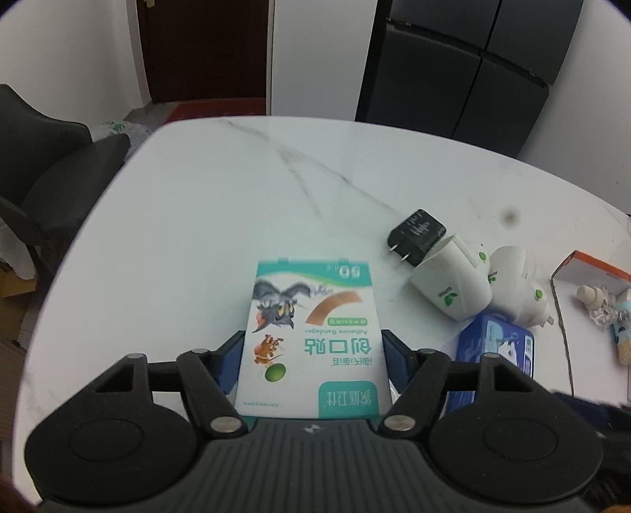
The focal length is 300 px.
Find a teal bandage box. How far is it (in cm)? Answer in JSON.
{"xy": [314, 336], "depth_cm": 13.7}
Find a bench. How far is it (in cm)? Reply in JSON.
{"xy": [237, 190], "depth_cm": 27.7}
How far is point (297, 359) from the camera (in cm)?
12.8
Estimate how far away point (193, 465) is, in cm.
4.6
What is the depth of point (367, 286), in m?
0.158
